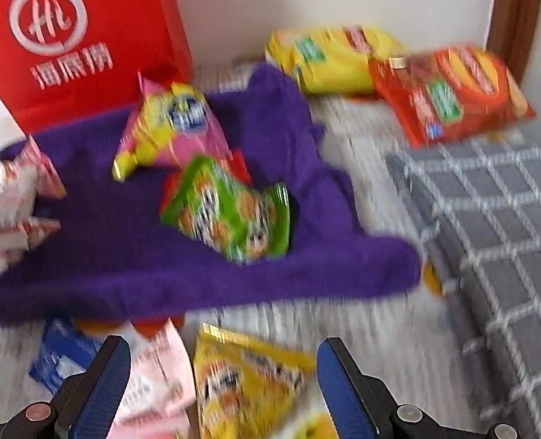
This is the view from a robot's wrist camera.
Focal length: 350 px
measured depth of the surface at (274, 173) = 29.1 cm
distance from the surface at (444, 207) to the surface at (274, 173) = 13.8 cm
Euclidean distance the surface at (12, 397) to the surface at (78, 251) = 12.8 cm
